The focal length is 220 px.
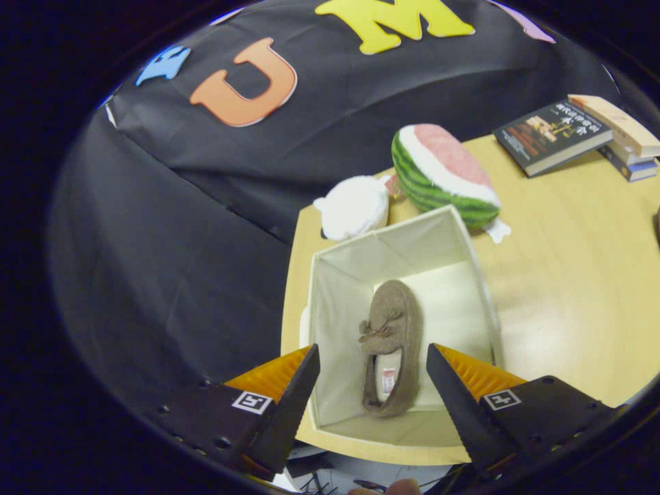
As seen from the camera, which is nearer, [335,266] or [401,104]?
[335,266]

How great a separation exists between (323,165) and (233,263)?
1.819 ft

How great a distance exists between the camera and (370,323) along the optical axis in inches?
13.20

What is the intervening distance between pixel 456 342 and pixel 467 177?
284mm

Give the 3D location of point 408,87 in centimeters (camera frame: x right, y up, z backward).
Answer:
(17.2, 49.5, -40.9)

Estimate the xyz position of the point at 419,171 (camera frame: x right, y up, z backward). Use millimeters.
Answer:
(138, 142, -316)

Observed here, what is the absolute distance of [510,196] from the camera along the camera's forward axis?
30.6 centimetres

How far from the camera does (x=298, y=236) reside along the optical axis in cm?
68.0

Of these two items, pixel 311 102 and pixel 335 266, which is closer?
pixel 335 266

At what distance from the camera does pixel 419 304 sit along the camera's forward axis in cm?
32.4

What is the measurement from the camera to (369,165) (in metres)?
0.665

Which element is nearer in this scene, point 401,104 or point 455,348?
point 455,348

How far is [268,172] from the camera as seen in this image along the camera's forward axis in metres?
0.725

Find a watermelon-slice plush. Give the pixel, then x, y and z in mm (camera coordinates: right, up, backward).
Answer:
(445, 175), at (166, 126, -283)

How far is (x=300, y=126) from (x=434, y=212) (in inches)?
21.63

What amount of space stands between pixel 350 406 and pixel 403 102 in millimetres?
779

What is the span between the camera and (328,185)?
758mm

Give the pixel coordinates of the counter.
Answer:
[572, 289]

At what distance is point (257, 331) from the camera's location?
2.769 feet
